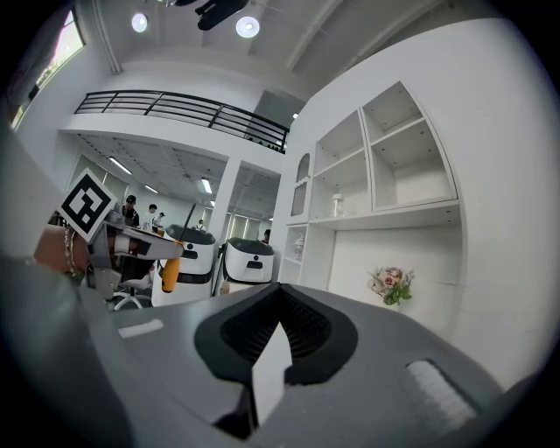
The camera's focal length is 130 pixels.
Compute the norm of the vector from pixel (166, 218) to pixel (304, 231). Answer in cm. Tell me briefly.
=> Pixel (304, 231) lies at a distance from pixel (166, 218) of about 629.1 centimetres.
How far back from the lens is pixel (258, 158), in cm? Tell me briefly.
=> In camera coordinates, pixel (258, 158) has a depth of 215.5 centimetres.
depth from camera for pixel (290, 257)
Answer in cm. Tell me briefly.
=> The estimated depth of pixel (290, 257) from the camera is 93.5 centimetres.
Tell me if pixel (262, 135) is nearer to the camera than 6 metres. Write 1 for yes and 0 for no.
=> 1
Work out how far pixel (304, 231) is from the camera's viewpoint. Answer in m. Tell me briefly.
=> The estimated depth of pixel (304, 231) from the camera is 0.916 metres.
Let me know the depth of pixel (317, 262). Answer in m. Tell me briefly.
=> Relative to the camera, pixel (317, 262) sits at a depth of 0.786 metres.
